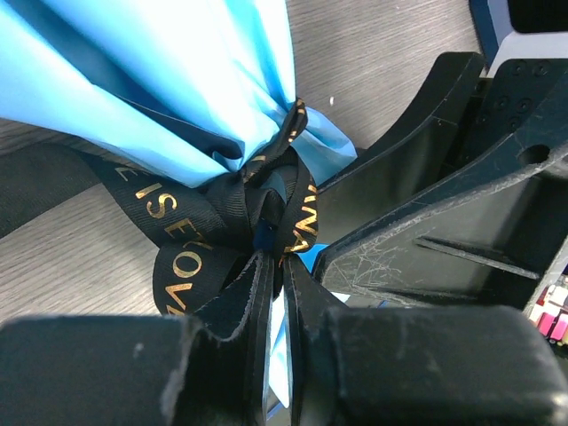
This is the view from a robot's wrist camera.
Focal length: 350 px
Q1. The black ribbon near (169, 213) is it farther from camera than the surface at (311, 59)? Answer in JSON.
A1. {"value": false}

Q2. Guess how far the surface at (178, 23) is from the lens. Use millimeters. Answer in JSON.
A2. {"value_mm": 93}

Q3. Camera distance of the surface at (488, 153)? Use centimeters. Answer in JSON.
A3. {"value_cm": 12.0}

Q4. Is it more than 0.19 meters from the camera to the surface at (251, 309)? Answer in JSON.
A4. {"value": false}

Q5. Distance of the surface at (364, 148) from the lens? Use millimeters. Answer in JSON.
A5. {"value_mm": 266}

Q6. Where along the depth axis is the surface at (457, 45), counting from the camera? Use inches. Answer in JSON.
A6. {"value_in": 11.9}

